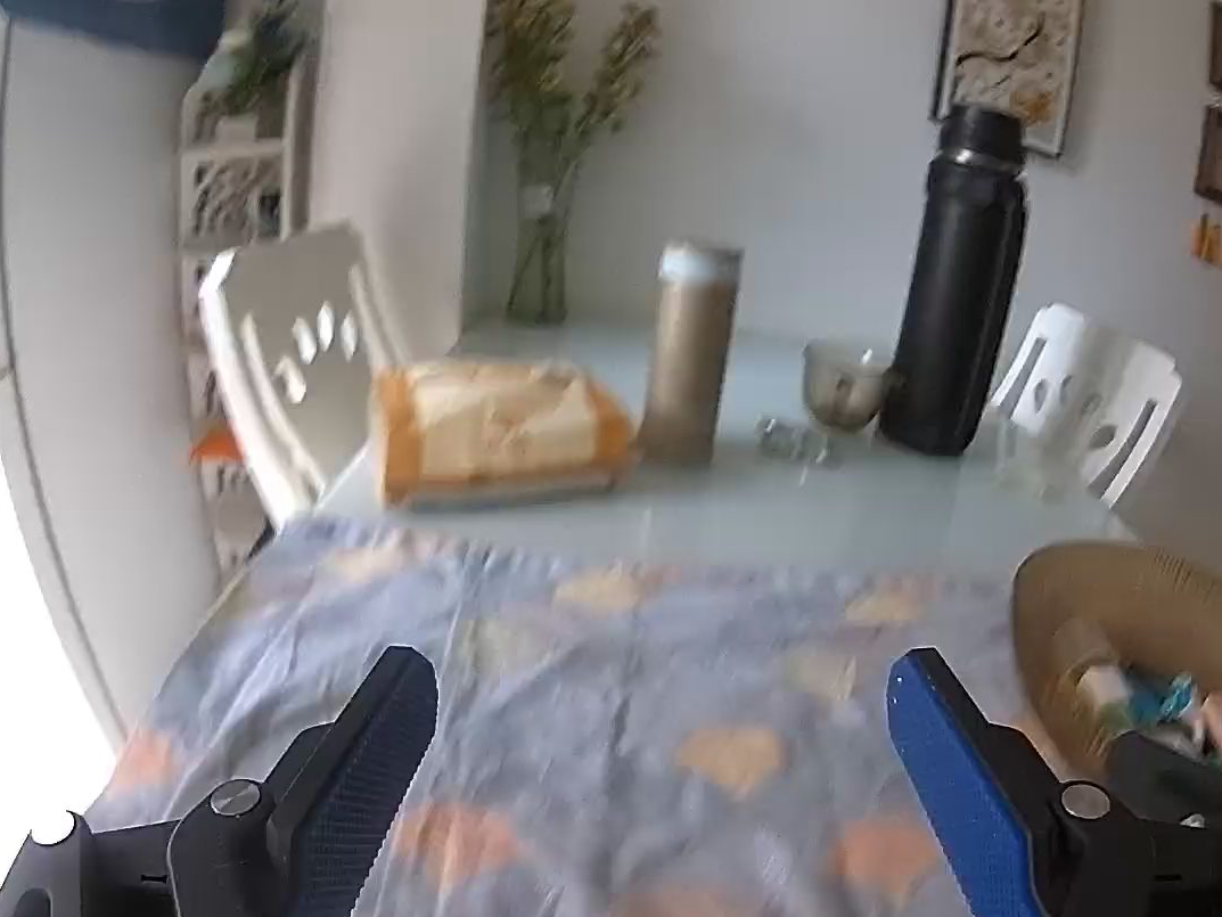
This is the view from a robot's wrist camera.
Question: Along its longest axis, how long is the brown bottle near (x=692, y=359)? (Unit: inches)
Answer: 7.8 in

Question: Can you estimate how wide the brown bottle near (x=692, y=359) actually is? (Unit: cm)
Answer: 6.5 cm

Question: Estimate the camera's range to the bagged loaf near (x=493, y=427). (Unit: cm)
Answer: 50.8 cm

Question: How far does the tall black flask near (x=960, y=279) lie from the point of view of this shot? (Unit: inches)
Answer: 25.5 in

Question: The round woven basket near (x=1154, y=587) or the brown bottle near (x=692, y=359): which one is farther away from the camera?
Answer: the brown bottle

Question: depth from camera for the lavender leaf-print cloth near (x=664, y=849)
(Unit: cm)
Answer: 26.9 cm

